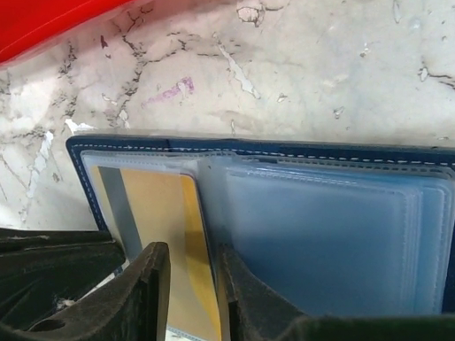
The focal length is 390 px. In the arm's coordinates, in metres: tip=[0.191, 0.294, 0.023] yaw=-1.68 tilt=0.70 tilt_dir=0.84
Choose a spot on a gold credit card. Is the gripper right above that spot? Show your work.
Gold credit card: pixel (150, 205)
Where the gripper would land: (197, 247)
Offset right in the image ≈ -0.024 m
Offset up in the image ≈ 0.011 m
Image right, in the arm's axes = (cos(yaw), sin(yaw)) = (cos(-1.68), sin(-1.68)) = (-0.109, -0.994)
Image up, in the arm's axes = (-sin(yaw), cos(yaw)) = (0.994, -0.109)
Move = offset right × image right + offset up × image up = -0.024 × (-0.109, -0.994) + 0.011 × (0.994, -0.109) = (0.014, 0.023) m
Goal = tip + move = (0.191, 0.294) + (0.014, 0.023) = (0.205, 0.317) m
Length of the move = √(0.014² + 0.023²) = 0.027 m
Lined up (within 0.02 m)? 0.027 ≥ 0.02, so no
